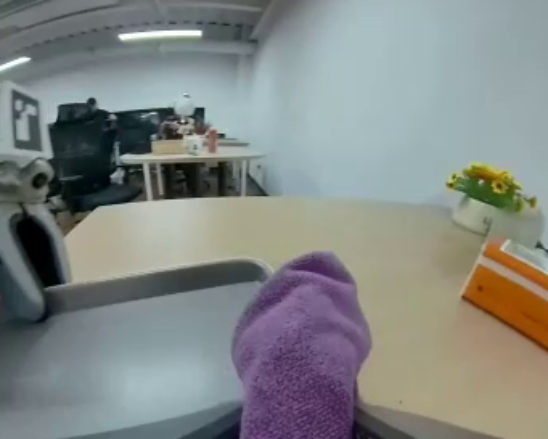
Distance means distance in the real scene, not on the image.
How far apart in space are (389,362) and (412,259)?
8.18 inches

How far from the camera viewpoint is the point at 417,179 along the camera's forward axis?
86.8 cm

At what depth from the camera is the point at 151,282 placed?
189 millimetres

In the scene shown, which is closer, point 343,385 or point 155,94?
point 343,385

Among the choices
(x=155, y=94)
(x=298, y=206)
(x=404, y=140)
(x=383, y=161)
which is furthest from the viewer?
(x=155, y=94)

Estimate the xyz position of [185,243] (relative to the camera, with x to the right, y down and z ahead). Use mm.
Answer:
(-114, 28, 307)

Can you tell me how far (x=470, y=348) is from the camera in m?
0.151

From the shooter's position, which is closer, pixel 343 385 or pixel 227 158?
pixel 343 385

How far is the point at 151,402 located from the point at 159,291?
0.326ft

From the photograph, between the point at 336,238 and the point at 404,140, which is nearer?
the point at 336,238

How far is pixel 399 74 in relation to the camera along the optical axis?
0.943 metres

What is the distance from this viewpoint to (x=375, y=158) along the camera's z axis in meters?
1.125

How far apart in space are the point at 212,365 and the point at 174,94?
492.0cm

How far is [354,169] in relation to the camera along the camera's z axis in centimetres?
129.4

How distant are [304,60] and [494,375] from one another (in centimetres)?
229.6

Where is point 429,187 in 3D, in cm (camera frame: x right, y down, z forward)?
(56.6, -14.4, 80.7)

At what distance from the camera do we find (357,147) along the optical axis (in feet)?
4.141

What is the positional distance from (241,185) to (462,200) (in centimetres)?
295.0

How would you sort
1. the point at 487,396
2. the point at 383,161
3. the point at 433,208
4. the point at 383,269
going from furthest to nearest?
1. the point at 383,161
2. the point at 433,208
3. the point at 383,269
4. the point at 487,396

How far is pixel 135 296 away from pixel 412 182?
99.7 centimetres

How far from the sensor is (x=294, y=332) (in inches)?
3.20

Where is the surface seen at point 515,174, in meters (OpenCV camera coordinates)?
(0.646, -0.170, 0.497)

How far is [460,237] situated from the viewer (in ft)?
1.435
